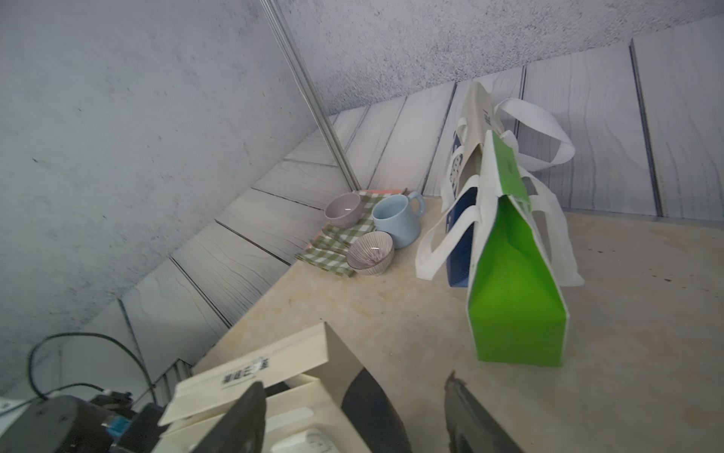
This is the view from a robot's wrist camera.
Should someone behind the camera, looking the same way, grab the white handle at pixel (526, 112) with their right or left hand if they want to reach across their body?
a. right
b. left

b

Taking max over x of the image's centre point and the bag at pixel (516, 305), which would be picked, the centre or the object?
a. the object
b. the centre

a

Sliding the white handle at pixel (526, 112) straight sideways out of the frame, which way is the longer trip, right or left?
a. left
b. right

a

